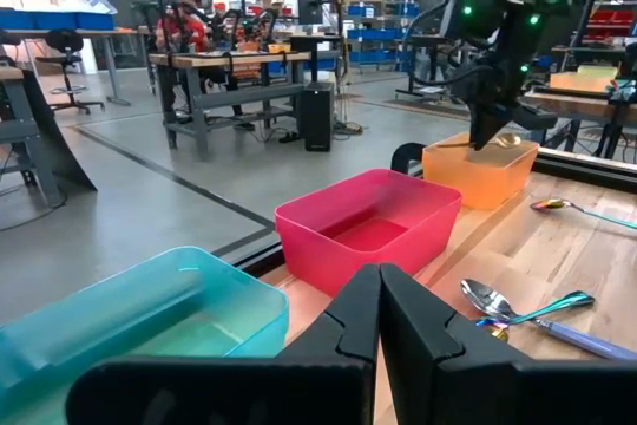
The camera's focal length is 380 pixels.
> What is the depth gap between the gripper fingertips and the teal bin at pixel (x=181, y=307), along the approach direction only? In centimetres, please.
16.9 centimetres more.
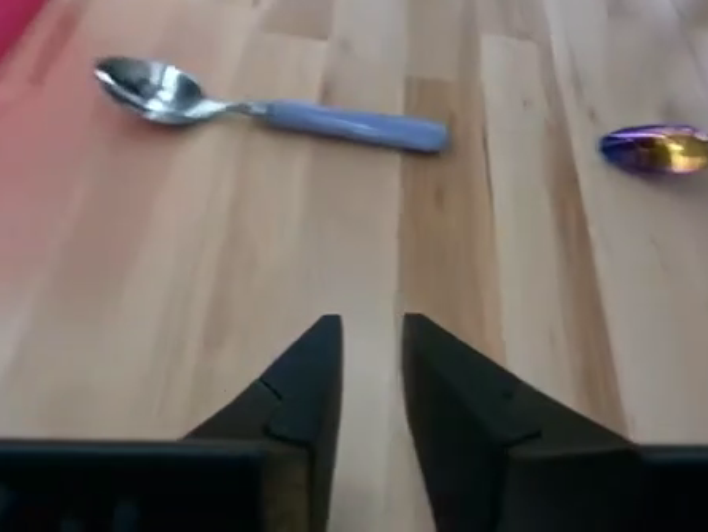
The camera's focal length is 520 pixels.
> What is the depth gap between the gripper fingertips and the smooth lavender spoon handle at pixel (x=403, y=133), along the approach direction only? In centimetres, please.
15.3 centimetres more.
